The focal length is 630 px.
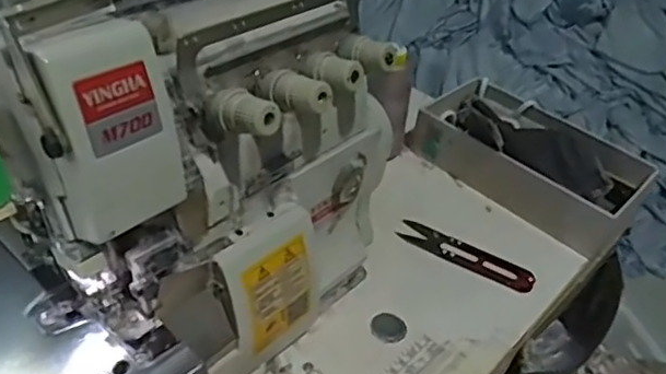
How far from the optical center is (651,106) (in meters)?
1.87

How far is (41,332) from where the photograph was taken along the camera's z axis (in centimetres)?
31.3

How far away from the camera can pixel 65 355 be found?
306 millimetres

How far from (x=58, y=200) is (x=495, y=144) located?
1.287 feet

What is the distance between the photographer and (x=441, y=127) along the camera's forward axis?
60.6cm

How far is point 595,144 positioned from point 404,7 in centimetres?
153.2

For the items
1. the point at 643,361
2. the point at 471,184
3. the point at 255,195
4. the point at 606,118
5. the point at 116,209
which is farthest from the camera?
the point at 606,118

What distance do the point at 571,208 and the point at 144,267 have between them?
0.38m

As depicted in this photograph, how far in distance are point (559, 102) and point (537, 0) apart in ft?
1.04

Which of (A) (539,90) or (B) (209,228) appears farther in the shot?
(A) (539,90)

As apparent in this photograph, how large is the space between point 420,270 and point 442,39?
1.63 m

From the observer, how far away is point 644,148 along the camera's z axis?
73.35 inches

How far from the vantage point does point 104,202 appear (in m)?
0.27

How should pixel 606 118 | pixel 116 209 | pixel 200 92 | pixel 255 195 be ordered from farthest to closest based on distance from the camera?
pixel 606 118
pixel 255 195
pixel 200 92
pixel 116 209

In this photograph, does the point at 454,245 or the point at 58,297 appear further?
the point at 454,245

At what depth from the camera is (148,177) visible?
282mm

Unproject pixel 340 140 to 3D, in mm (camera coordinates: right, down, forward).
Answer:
(5, -31, 420)

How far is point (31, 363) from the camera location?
301mm

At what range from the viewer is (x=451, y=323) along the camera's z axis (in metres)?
0.48

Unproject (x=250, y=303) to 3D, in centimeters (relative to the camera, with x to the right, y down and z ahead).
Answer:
(-4.8, 6.8, 37.2)

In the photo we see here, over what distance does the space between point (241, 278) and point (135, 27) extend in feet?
0.52

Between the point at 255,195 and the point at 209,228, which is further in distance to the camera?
the point at 255,195

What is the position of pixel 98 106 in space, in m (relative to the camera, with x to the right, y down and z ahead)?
(-0.093, -0.032, 0.254)
